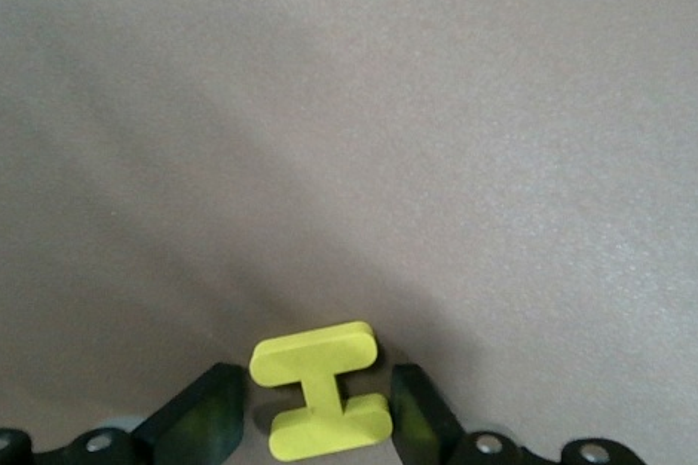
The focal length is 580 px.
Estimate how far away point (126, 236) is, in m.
0.14
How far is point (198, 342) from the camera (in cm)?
14.8
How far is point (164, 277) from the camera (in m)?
0.15
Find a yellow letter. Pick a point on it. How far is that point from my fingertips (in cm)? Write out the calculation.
Where the fingertips would meet: pixel (317, 403), depth ≈ 16.4 cm
Yellow letter: pixel (320, 392), depth ≈ 14.2 cm
Ahead = object depth − fingertip depth = 14.2 − 16.4 = -2.2 cm
Right of the fingertips ≈ 0.2 cm
Down from the fingertips ≈ -1.1 cm
Distance = √(ahead² + right² + down²) = √((-2.2)² + 0.2² + (-1.1)²) = 2.5 cm
